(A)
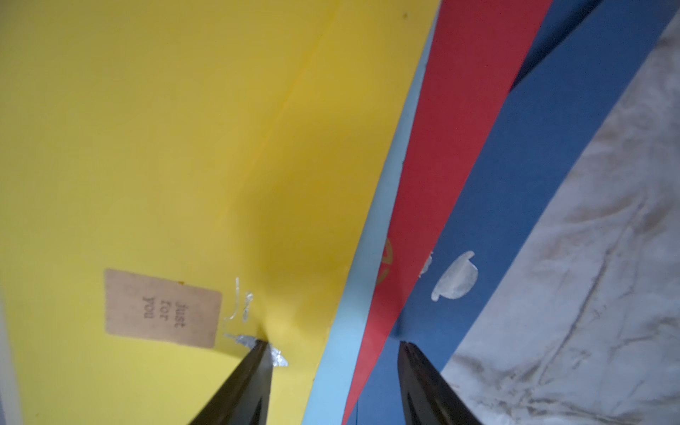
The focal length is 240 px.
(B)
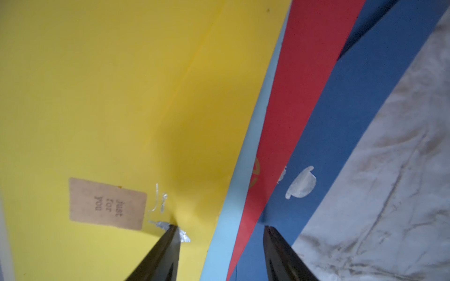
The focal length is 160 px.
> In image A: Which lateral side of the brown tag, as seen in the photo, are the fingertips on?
Right.
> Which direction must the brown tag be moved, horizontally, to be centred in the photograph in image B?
Right.
